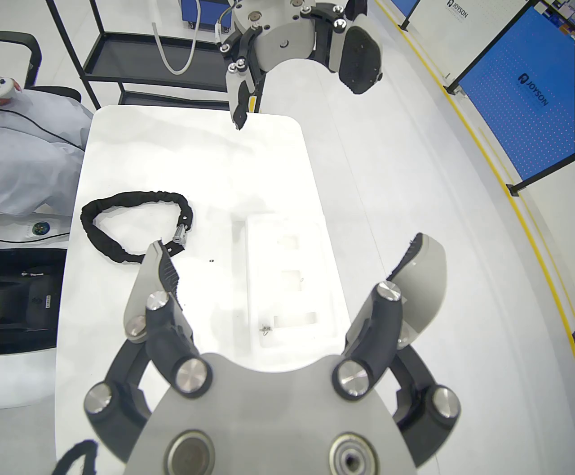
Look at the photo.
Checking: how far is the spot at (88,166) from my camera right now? 496 millimeters.
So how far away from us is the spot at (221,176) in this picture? 575 millimeters.
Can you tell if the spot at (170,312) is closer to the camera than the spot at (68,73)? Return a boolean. True
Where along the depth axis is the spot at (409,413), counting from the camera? 67 millimeters.
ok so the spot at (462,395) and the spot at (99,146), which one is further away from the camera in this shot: The spot at (462,395).
